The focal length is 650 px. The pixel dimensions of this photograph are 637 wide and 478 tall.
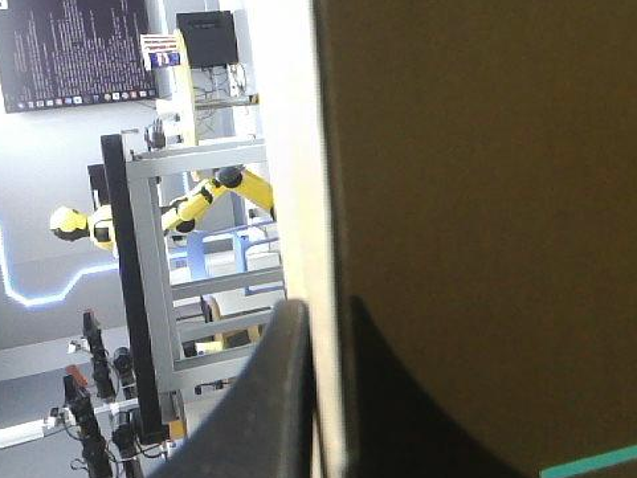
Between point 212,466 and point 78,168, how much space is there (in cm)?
417.8

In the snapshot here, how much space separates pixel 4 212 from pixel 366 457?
4310 mm

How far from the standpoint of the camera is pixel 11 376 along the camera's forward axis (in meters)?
4.18

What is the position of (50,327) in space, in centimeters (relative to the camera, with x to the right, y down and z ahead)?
(-168.2, 55.2, 421.3)

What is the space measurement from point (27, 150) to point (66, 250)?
2.171 ft

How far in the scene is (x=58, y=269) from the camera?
4.12 m

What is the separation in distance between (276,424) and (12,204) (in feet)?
14.04

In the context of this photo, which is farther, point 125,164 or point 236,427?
point 125,164

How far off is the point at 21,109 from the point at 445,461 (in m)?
4.19

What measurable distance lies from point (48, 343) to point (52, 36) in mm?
1905

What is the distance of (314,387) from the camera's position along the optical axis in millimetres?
103

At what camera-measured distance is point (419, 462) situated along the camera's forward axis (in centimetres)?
7.1

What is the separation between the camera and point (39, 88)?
12.387 feet

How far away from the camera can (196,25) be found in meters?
3.00

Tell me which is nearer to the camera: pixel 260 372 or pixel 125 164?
pixel 260 372

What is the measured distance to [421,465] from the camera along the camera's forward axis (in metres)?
0.07

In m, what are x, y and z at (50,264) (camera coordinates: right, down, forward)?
(-1.652, 0.151, 4.096)

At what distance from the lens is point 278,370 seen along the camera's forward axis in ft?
0.30

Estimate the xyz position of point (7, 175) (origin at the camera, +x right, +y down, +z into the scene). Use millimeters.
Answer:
(-1846, -381, 3888)

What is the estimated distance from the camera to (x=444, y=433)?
0.253ft
